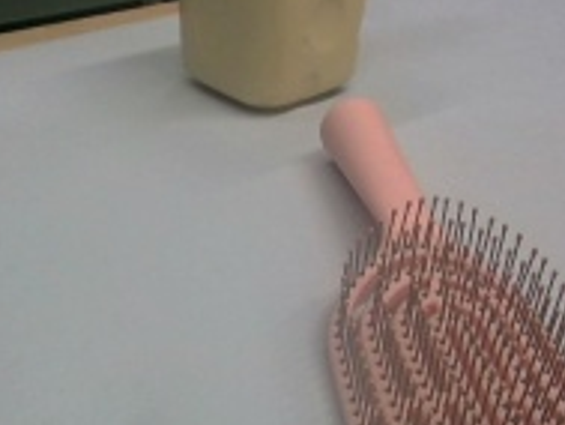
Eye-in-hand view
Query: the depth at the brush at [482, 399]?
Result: 18.3 centimetres
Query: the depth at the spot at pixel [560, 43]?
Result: 47.8 centimetres
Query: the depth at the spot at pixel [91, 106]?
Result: 35.6 centimetres
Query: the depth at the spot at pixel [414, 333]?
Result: 20.0 centimetres
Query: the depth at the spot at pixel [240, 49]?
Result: 34.1 centimetres
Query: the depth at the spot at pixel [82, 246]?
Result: 24.7 centimetres
